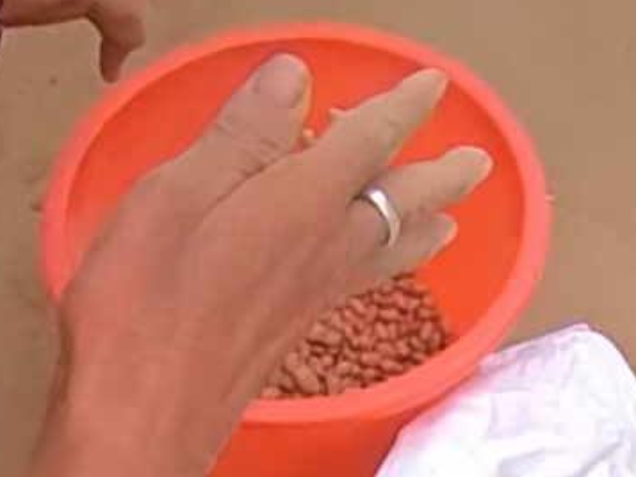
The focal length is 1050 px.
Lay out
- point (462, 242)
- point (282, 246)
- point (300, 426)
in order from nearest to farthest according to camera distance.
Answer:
point (282, 246) < point (300, 426) < point (462, 242)

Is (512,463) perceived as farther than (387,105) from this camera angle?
Yes

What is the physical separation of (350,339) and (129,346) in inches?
22.47

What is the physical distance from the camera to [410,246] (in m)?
0.353

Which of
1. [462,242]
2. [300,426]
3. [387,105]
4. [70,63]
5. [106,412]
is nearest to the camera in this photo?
[106,412]

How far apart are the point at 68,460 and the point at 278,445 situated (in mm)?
312

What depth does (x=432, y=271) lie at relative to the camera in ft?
2.708

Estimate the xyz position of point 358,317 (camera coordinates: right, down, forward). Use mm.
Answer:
(32, 61, 823)

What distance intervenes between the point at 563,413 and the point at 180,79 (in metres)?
0.316

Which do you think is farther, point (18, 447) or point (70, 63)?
point (70, 63)

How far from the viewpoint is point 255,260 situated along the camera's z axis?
275mm

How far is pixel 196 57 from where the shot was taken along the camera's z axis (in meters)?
0.667

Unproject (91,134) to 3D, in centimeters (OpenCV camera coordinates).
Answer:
(-14.2, -6.6, 67.5)

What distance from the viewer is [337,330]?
818mm

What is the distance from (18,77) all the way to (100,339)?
0.866 m

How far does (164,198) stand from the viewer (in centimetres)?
27.7

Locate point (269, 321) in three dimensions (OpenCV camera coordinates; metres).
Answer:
(-0.012, 0.021, 0.276)

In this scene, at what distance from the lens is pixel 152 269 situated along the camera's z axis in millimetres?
267

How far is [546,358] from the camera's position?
67.6 centimetres

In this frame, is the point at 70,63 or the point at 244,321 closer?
the point at 244,321

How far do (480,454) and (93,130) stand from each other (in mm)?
312

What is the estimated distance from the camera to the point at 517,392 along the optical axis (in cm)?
62.4

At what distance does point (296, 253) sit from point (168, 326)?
0.131 feet
